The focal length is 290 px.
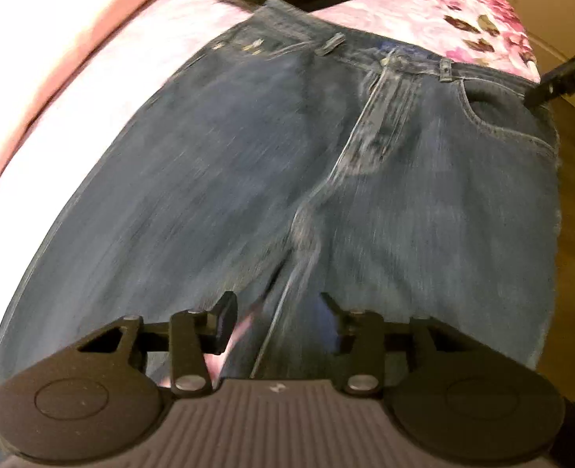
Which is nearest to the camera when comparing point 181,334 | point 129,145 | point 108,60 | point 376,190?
point 181,334

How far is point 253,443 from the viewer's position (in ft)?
0.14

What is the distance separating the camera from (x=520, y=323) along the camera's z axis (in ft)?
0.48

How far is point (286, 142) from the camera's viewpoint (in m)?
0.22

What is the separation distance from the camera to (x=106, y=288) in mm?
203

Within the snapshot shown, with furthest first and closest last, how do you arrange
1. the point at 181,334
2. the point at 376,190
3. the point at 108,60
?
the point at 108,60 → the point at 376,190 → the point at 181,334

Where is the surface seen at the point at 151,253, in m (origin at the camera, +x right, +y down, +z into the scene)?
(-0.105, 0.015, 0.207)

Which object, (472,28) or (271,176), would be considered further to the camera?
(472,28)

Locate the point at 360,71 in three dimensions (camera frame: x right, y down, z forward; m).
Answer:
(0.071, -0.154, 0.241)

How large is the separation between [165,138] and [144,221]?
8.4 centimetres

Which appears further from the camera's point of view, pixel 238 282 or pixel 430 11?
pixel 430 11

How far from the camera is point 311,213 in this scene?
19.4cm

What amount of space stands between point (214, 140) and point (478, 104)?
0.25 metres

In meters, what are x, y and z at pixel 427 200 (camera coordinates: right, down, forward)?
(0.100, -0.024, 0.191)

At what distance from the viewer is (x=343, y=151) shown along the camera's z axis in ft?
0.69

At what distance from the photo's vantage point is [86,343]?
0.07m

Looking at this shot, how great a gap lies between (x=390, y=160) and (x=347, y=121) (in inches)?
1.91

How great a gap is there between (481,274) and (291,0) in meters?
0.41

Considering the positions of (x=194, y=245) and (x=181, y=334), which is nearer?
(x=181, y=334)

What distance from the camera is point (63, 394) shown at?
44 millimetres

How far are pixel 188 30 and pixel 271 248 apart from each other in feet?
1.22

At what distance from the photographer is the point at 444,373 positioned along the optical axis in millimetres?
59

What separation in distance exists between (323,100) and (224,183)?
0.363 feet
